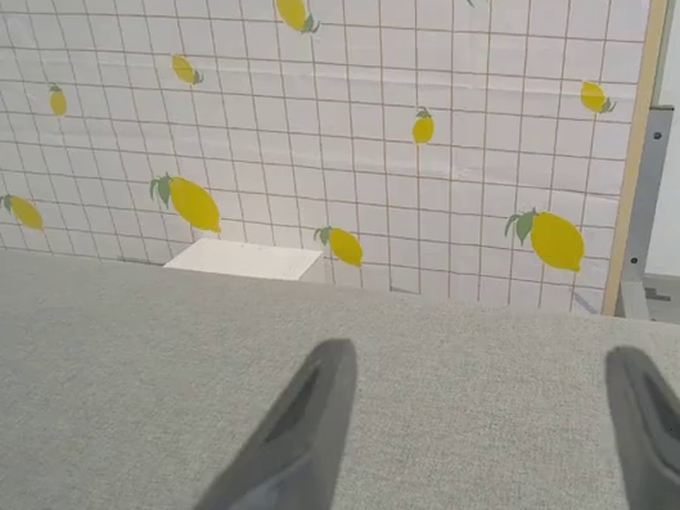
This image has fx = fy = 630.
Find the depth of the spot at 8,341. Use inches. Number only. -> 17.3
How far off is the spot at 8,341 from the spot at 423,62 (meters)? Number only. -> 0.621
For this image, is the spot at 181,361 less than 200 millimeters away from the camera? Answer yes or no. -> no
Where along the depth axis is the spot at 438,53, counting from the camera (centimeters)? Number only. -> 85.6
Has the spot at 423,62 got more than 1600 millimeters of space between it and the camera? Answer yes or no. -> no
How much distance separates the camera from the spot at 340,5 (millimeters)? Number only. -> 880
